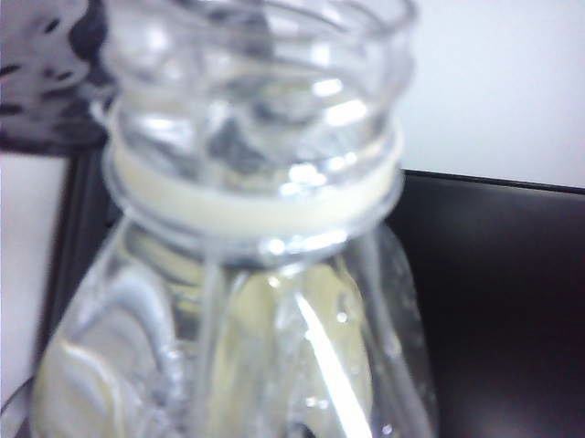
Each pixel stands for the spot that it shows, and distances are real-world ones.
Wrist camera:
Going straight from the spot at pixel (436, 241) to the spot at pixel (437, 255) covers 0.007 m.
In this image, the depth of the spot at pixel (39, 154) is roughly 0.179 m.
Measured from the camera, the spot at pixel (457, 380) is 0.186 m away.
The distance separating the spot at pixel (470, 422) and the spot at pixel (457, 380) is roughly 0.018 m.
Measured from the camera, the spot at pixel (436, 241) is 0.195 m away.
